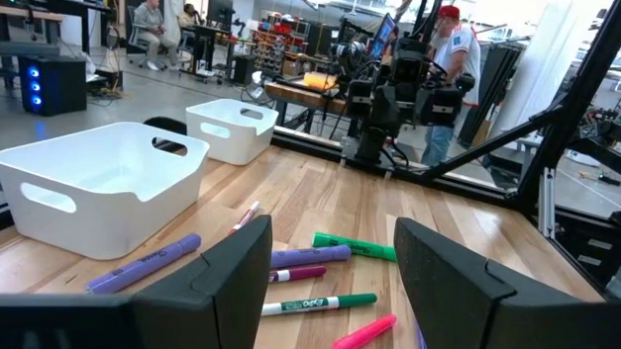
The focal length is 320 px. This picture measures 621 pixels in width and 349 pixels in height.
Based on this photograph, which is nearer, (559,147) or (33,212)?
(33,212)

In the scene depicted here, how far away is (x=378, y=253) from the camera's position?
42.3 cm

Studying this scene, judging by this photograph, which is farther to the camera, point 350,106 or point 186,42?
point 186,42

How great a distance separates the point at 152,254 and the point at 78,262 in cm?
6.8

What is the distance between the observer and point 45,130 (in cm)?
303.9

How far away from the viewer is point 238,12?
434.6cm

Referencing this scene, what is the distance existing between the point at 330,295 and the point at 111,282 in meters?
0.209

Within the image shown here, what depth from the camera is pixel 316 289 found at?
1.138 ft

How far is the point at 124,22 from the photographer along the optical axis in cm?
445.1

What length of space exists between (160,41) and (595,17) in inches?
200.95

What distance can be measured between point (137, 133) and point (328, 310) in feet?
1.186

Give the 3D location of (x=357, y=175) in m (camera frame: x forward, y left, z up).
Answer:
(0.707, -0.103, -0.002)

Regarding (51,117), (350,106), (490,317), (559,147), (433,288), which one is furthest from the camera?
(51,117)

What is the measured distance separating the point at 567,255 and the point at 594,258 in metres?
0.247

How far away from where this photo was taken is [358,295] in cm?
33.8

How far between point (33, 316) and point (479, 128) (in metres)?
4.062

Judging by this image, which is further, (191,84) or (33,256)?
(191,84)

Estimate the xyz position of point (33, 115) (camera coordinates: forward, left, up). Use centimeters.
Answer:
(329.9, 287.0, 61.5)

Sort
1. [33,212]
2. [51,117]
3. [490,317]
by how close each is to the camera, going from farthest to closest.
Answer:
[51,117] → [33,212] → [490,317]

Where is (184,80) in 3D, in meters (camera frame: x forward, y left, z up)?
(4.987, 1.955, 1.463)

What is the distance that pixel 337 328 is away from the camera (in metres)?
0.302

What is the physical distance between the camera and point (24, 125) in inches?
119.23

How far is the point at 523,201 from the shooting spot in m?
0.703
